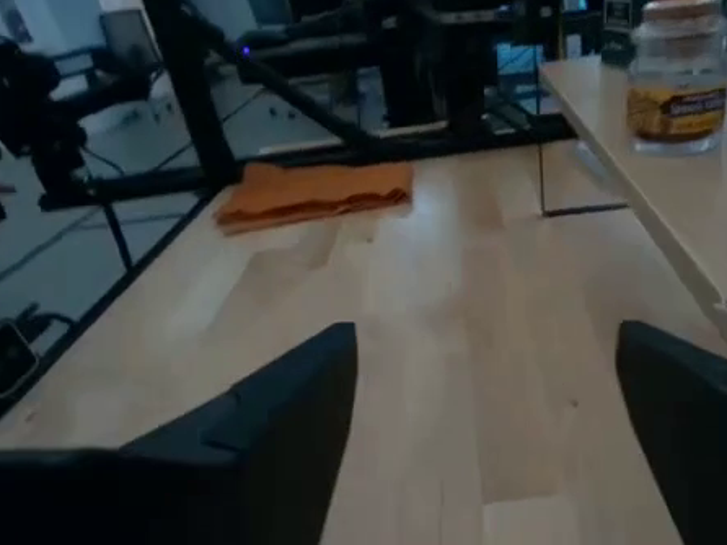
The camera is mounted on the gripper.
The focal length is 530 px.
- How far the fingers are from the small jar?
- Around 17.0 cm.
